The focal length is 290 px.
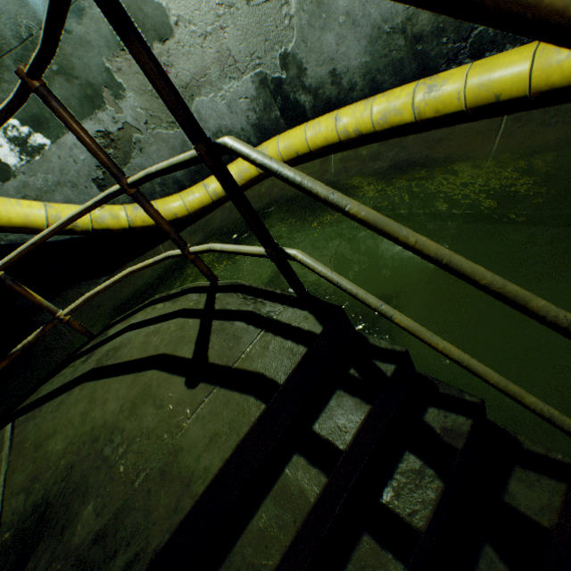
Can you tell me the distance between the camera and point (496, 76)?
244 cm

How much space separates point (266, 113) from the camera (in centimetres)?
419

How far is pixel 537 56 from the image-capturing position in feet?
7.35

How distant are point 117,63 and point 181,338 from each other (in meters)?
4.29

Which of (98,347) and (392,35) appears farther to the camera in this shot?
(392,35)

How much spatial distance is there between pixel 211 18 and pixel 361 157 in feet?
8.20

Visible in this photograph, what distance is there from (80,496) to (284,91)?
455 cm

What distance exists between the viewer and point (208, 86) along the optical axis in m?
4.04

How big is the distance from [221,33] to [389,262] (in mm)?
3583

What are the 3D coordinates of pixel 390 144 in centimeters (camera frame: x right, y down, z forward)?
(127, -172, 347)

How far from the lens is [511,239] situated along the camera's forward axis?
2182 millimetres

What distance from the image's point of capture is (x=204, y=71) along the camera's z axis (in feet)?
12.9

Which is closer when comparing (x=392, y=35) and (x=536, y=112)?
(x=536, y=112)

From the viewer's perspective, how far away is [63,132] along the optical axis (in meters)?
4.03

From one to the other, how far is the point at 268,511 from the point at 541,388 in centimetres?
151

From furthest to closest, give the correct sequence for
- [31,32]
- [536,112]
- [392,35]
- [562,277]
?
[31,32]
[392,35]
[536,112]
[562,277]

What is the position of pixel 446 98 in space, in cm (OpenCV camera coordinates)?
(155, -180, 275)

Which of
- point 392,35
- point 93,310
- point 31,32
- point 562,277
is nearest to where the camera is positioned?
point 562,277

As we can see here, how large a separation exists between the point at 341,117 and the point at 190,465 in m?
3.86

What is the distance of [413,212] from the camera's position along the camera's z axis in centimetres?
276

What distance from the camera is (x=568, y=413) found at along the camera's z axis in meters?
1.38

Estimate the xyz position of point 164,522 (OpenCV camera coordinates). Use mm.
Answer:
(-388, 761, 917)

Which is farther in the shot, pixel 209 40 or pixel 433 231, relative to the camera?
pixel 209 40
